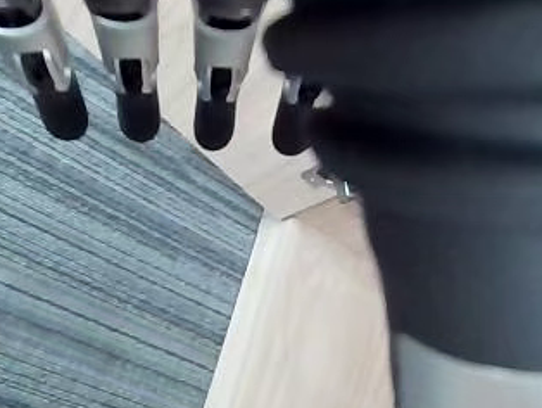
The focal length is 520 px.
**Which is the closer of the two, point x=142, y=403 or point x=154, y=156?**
point x=142, y=403

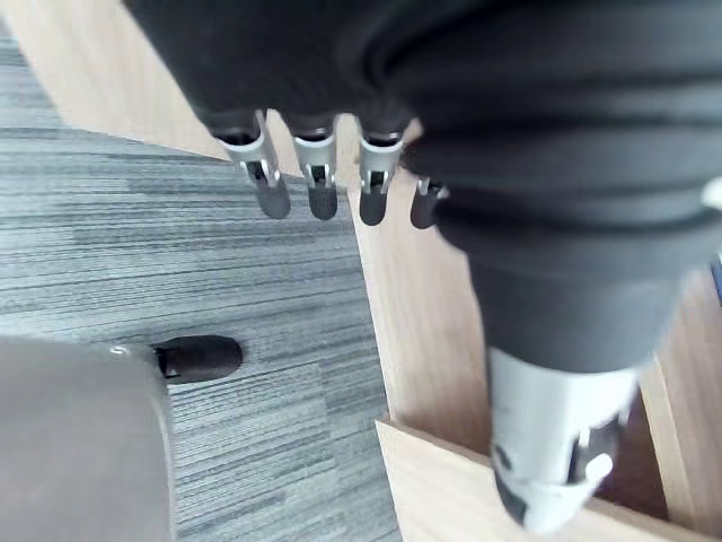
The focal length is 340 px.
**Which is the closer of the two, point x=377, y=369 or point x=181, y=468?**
point x=181, y=468

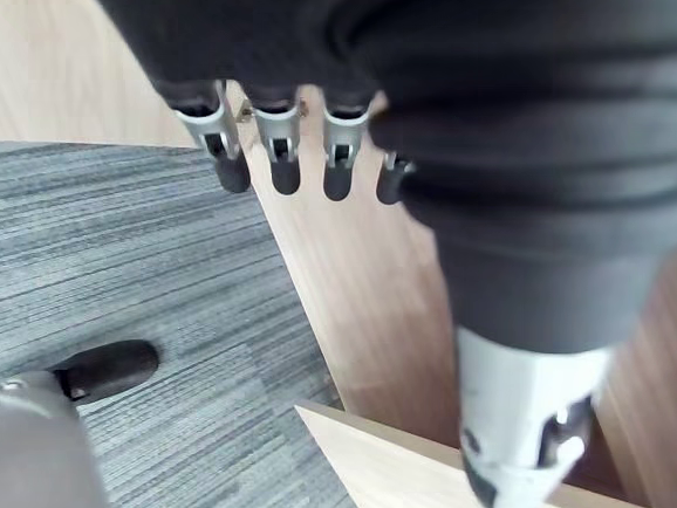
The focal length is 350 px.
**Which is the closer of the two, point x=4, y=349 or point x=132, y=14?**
point x=132, y=14

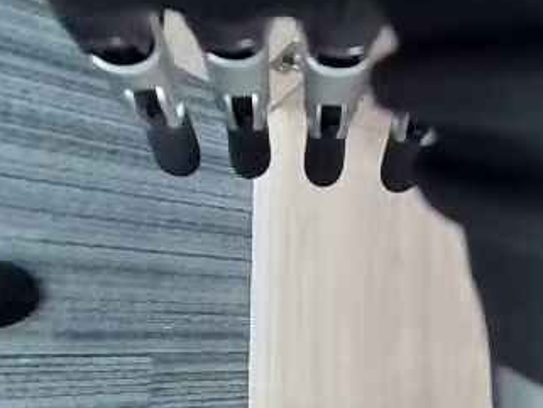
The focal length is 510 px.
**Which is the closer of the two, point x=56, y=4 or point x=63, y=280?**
point x=56, y=4

